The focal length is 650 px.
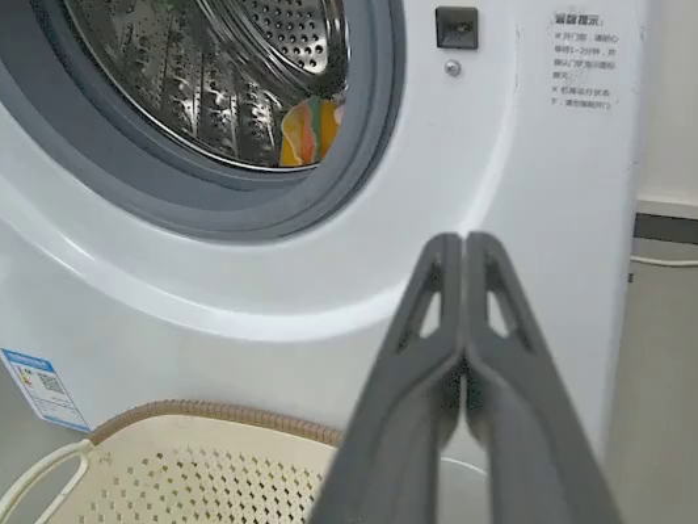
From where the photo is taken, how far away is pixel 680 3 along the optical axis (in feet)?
2.298

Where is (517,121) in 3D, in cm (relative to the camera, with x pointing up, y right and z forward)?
(7.3, 8.6, 31.8)

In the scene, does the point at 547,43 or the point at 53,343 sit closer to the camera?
the point at 547,43

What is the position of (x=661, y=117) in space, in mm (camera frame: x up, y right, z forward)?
(192, 414, 792)

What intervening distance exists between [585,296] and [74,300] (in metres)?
0.446

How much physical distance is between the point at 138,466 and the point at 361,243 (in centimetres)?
32.7

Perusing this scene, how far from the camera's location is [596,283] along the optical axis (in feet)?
1.163

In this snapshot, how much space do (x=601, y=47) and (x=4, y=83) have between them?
1.420 ft

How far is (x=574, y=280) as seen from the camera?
361 millimetres

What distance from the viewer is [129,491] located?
2.034 feet

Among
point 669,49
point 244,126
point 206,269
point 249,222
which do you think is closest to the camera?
point 249,222

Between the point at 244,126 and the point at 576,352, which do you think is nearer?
the point at 576,352

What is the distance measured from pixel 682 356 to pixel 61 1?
73.7cm

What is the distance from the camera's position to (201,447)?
61.5 centimetres

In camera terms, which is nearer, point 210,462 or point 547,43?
point 547,43

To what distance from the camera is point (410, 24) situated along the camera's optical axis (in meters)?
0.335

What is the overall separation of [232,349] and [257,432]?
0.084 metres

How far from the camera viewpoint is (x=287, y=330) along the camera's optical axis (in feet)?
1.673

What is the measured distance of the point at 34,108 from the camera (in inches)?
19.94

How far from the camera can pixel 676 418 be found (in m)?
0.670

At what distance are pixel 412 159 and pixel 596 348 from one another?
16.3 centimetres

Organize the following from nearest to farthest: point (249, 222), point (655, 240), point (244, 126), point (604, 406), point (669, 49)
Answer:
point (604, 406)
point (249, 222)
point (244, 126)
point (669, 49)
point (655, 240)

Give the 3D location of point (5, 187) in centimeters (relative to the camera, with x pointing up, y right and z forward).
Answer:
(6.4, -28.4, 57.5)
